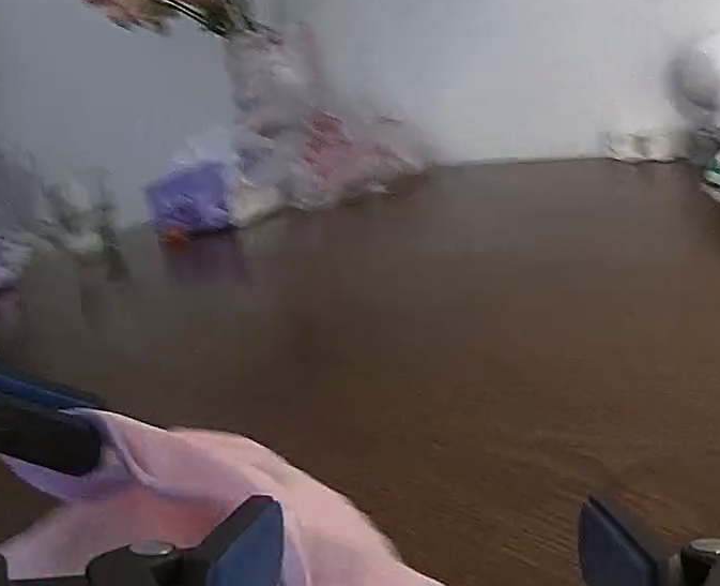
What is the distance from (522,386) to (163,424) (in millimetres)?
196

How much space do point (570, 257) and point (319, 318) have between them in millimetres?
179

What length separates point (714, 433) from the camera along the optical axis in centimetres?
28.8

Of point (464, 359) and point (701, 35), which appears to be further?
point (701, 35)

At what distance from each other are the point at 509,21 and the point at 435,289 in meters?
0.513

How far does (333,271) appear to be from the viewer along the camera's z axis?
25.65 inches

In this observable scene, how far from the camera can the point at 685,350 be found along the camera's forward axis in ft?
1.188

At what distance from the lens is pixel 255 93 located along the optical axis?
115.9 cm

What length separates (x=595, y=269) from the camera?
19.95 inches

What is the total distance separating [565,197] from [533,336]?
1.077 ft

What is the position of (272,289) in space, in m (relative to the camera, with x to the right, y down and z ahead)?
(-0.071, -0.003, 0.645)

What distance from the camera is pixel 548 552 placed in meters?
0.247

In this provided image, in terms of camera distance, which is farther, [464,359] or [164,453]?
[464,359]

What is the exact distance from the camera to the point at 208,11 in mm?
1143

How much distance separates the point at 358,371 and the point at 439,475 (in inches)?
5.20

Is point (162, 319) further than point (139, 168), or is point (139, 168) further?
point (139, 168)

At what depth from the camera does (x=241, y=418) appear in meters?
0.413

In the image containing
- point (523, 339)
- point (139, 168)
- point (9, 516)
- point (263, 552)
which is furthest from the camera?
point (139, 168)

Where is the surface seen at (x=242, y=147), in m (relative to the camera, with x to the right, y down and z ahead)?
(-0.145, -0.178, 0.970)

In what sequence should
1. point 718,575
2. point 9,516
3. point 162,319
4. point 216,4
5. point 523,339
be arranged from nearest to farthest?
point 718,575
point 9,516
point 523,339
point 162,319
point 216,4

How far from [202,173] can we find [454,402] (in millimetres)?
661

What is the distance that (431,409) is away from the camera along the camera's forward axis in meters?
0.370

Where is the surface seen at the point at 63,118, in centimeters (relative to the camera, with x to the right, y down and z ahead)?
(-81.0, -47.4, 205.1)
